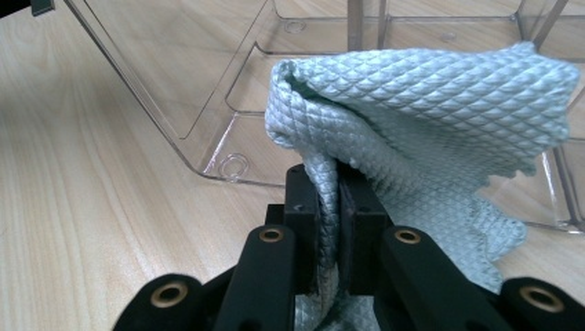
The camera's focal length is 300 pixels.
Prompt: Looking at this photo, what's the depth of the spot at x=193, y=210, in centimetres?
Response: ~14.6cm

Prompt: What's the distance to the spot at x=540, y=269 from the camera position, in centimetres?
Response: ~10.9cm

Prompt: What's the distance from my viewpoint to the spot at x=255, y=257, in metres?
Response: ~0.061m

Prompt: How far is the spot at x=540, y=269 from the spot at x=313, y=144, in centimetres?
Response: ~9.8cm

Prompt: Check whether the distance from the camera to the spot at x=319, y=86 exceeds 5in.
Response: No

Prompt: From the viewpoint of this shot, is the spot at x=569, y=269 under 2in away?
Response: No

